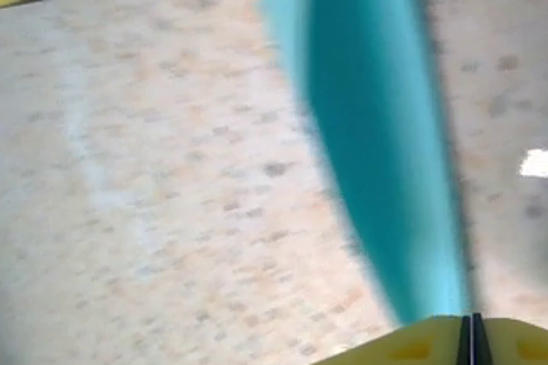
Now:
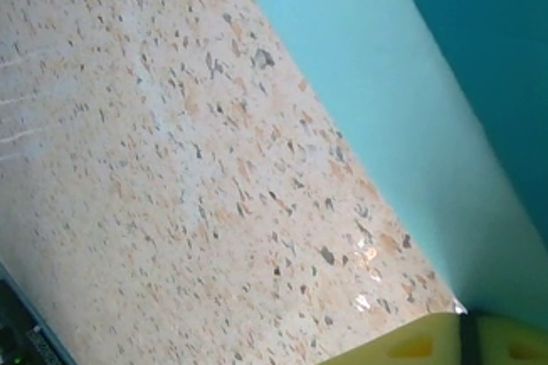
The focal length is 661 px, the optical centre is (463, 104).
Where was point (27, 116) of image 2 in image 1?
out of view
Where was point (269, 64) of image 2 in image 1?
[208, 5]
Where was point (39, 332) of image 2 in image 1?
out of view
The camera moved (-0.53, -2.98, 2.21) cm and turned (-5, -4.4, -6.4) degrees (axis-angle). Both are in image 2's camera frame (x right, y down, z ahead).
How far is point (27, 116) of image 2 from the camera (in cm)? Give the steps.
Match in image 1: out of view, so can't triangulate
Depth ≈ 25.0 cm
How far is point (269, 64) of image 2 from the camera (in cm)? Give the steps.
Match in image 1: (208, 5)
Lens distortion: small
Without the rotation = (208, 5) rotated by (5, 4.4, 6.4) degrees = (276, -77)
Shift in y = -77 - 64 = -141 px
Pixels from centre = -77 - 104 = -181 px
Depth = (focal length · move down - pixels from centre · move ahead) / shift = (661 · (-2.98) - (-181) · 2.21) / (-141) = (-1969.78 - (-400.01)) / (-141) = -1569.77 / (-141) = 11.1 cm
